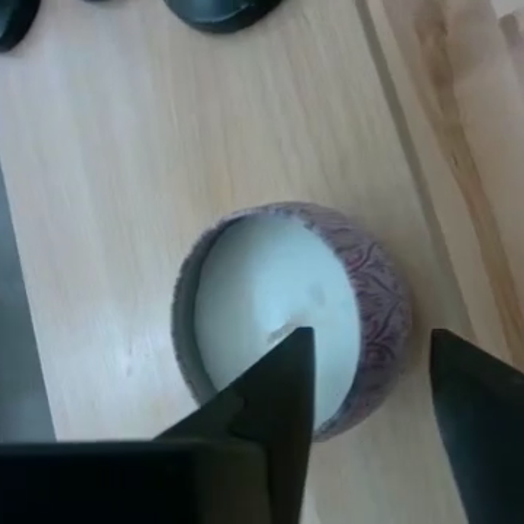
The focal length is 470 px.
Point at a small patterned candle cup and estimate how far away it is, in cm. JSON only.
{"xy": [293, 312], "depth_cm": 11.3}
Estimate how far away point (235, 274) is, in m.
0.12
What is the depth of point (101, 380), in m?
0.20
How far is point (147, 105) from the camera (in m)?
0.18
